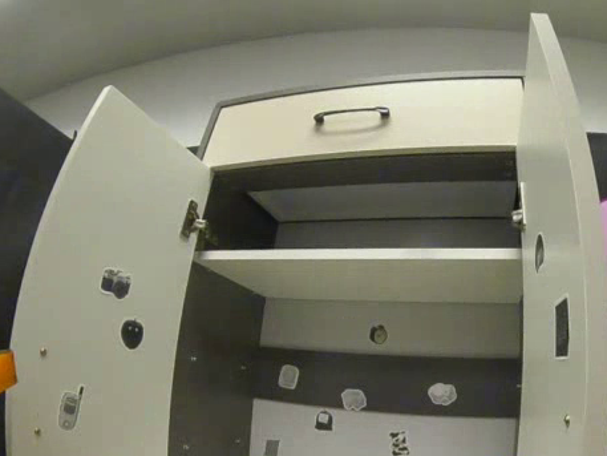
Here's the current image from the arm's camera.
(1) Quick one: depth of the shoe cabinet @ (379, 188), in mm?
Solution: 730 millimetres
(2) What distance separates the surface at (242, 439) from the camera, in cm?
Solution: 77.1 centimetres
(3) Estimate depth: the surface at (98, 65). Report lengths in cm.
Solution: 313.5 centimetres
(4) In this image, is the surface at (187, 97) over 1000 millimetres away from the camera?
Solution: Yep
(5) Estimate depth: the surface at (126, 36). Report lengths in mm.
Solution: 2785 millimetres
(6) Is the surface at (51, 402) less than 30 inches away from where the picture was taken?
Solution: Yep
